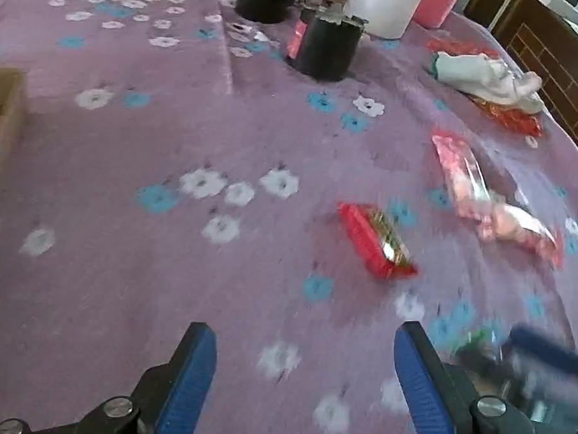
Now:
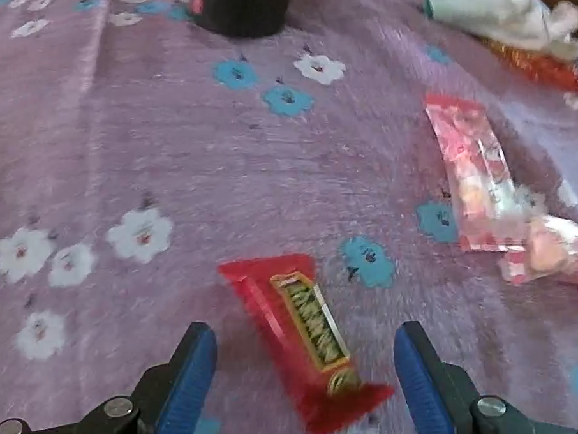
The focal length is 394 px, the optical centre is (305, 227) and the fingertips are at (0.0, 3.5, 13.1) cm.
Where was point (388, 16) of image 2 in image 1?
[409, 76]
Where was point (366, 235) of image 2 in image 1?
[402, 200]
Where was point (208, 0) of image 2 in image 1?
[301, 51]
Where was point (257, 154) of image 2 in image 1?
[340, 150]
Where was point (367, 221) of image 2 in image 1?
[401, 194]
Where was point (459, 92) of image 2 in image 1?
[453, 129]
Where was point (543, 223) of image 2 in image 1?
[503, 207]
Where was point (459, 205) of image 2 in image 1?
[452, 192]
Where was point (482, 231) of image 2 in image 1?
[466, 207]
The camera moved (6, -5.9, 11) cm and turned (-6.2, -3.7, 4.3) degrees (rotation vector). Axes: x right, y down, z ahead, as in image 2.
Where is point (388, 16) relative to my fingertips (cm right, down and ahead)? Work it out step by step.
In image 1: (409, 76)
Lens distortion: significant, but it mostly cancels in the depth
Without the rotation = (409, 76) rotated by (6.2, 3.7, -4.3) degrees = (429, 12)
Parallax in x = 429 - 388 = 41 px
Pixels from centre = 429 - 305 = 124 px
Depth = (focal length * move right - pixels from centre * move ahead) / parallax = (394 * 6 - 124 * 11) / 41 = (2364 - 1364) / 41 = 1000 / 41 = 24.4 cm
Right of the camera ~ 5.8 cm
Down from the camera ~ -14.8 cm
Offset = (right, down, depth) - fingertips = (5.8, -14.8, 24.4) - (0.0, 3.5, 13.1) = (5.8, -18.3, 11.3) cm
Between the fingers? no
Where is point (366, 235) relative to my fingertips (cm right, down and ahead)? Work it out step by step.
In image 1: (402, 200)
Lens distortion: small
Without the rotation = (402, 200) rotated by (6.2, 3.7, -4.3) degrees = (427, 147)
Parallax in y = 147 - 235 = -88 px
Pixels from centre = 147 - 227 = -80 px
Depth = (focal length * move down - pixels from centre * move ahead) / parallax = (394 * (-5.9) - (-80) * 11) / (-88) = (-2324.6 - (-880)) / (-88) = -1444.6 / (-88) = 16.4 cm
Right of the camera = (x - centre x) * depth / focal length = (366 - 305) * 16.4 / 394 = 2.5 cm
Down from the camera = (y - centre y) * depth / focal length = (235 - 227) * 16.4 / 394 = 0.3 cm
Offset = (right, down, depth) - fingertips = (2.5, 0.3, 16.4) - (0.0, 3.5, 13.1) = (2.5, -3.2, 3.3) cm
Between the fingers? no
